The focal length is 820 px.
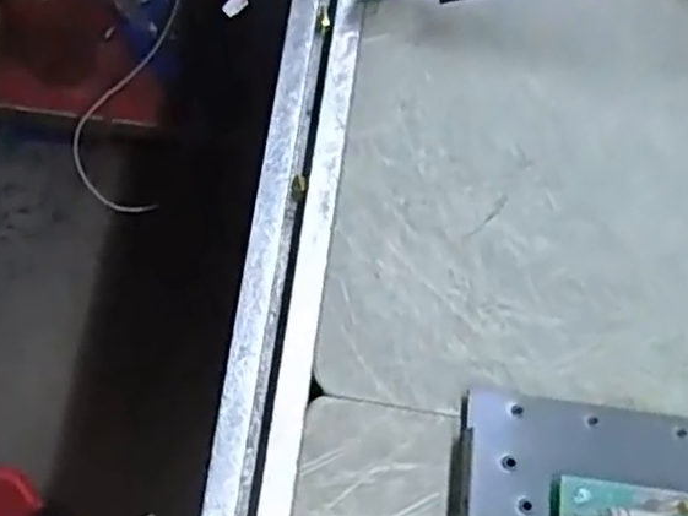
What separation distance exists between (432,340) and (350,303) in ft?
0.14

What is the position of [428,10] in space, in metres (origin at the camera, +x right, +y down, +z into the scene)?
(0.044, -0.133, 0.455)

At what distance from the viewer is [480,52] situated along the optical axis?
464 mm

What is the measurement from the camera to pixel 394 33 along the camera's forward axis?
458 mm

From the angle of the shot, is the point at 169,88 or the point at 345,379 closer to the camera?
the point at 345,379

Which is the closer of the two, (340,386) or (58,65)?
(340,386)

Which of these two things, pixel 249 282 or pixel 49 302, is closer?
pixel 249 282

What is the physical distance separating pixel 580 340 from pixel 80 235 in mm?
862

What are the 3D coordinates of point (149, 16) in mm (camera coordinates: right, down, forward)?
(-230, -285, 949)

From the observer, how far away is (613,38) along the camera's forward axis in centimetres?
47.9

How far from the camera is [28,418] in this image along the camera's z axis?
99.2 centimetres

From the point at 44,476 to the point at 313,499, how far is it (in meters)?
0.72

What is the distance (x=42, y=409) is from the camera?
999 millimetres

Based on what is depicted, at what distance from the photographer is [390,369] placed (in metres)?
0.40

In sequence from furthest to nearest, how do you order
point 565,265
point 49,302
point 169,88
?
point 49,302 > point 169,88 > point 565,265

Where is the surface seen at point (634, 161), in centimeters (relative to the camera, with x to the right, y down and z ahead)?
(14.9, -5.0, 45.4)

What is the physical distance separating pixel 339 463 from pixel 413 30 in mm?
237

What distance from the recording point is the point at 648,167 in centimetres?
45.4

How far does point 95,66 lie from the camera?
3.218 ft

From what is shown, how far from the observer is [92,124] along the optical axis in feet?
3.09

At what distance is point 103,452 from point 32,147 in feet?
1.57

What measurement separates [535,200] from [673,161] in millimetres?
78

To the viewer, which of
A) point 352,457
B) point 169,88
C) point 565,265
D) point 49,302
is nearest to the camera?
point 352,457
